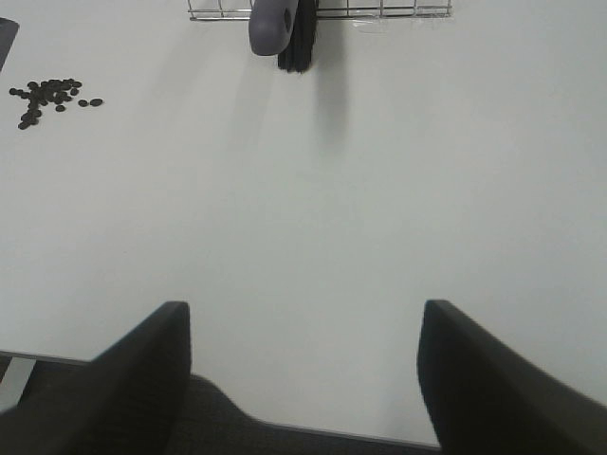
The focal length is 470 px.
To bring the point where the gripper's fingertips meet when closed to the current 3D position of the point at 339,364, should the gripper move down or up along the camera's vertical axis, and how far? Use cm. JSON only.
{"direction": "down", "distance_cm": 7.6}

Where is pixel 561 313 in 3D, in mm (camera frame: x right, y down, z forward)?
(182, 72, 339)

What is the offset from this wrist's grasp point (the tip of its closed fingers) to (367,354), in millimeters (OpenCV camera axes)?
(44, 69, 214)

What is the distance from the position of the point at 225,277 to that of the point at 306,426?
12.6 centimetres

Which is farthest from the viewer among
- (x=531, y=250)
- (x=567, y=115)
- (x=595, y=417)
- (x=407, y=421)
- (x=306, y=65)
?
(x=306, y=65)

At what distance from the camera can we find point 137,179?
43.8 cm

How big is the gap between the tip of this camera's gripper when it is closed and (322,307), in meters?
0.239

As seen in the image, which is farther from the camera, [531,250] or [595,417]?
[531,250]

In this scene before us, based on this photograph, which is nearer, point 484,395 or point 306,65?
point 484,395

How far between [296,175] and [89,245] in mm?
186

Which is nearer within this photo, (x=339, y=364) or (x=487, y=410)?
(x=487, y=410)

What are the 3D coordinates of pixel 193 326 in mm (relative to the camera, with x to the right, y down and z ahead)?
(-83, 87, 357)

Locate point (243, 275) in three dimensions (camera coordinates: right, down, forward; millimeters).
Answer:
(-48, 51, 376)

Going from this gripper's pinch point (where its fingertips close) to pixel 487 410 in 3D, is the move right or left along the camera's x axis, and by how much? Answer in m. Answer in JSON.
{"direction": "right", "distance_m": 0.032}

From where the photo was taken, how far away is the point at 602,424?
68 mm

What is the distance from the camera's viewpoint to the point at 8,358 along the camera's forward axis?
360mm

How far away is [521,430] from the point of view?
2.82 inches

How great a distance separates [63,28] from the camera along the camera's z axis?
57.2cm

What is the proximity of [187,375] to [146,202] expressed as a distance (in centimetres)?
33.1

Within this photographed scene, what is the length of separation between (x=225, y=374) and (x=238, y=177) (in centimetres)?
17.3

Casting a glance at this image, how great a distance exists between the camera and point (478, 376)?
88 mm

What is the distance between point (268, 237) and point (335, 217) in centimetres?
5.8

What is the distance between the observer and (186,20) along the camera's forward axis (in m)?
0.562

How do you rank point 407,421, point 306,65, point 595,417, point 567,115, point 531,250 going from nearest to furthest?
point 595,417 → point 407,421 → point 531,250 → point 567,115 → point 306,65

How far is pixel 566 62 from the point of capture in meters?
0.471

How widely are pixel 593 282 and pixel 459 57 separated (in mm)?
257

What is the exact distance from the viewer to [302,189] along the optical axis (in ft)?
1.365
